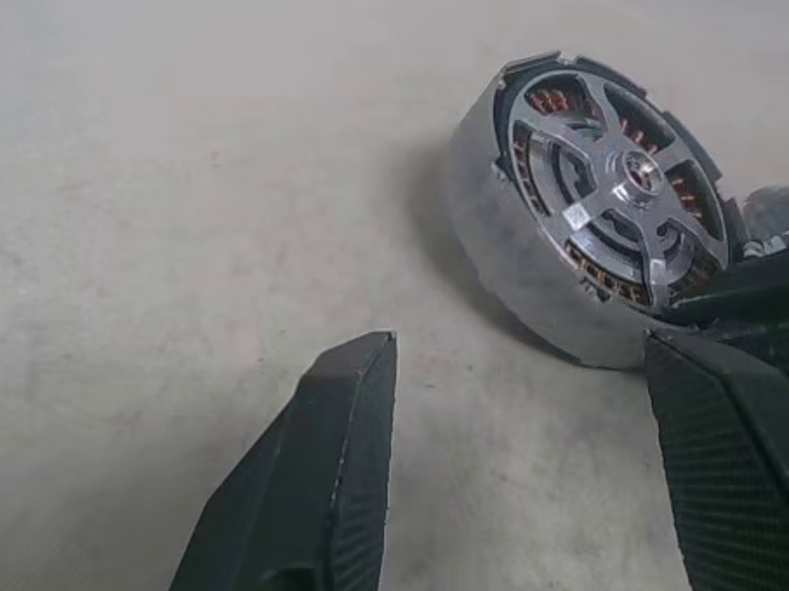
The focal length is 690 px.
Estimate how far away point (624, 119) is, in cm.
20.5
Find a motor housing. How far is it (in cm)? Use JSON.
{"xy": [501, 240], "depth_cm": 15.9}
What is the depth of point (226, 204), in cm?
15.8
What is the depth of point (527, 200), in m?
0.156
